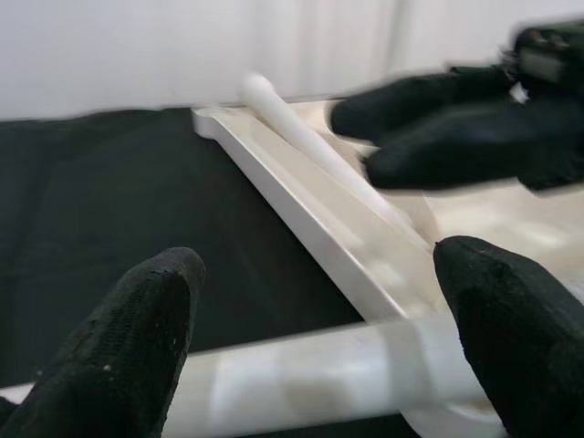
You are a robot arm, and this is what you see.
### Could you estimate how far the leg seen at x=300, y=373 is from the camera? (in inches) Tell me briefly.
The leg seen at x=300, y=373 lies at roughly 6.5 inches from the camera.

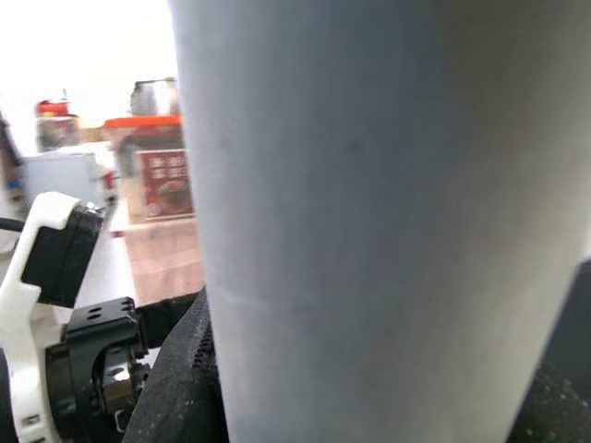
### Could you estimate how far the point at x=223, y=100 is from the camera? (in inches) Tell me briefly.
The point at x=223, y=100 lies at roughly 1.9 inches from the camera.

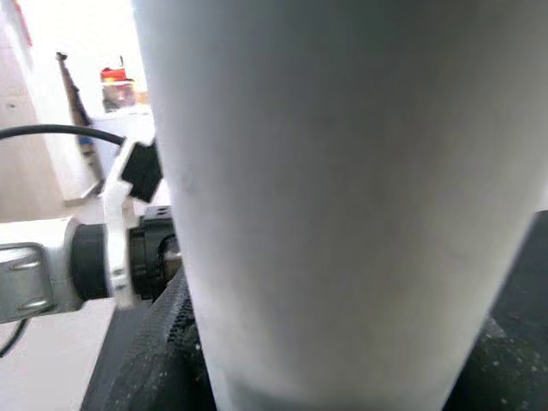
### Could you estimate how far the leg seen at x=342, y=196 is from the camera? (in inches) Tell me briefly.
The leg seen at x=342, y=196 lies at roughly 1.7 inches from the camera.

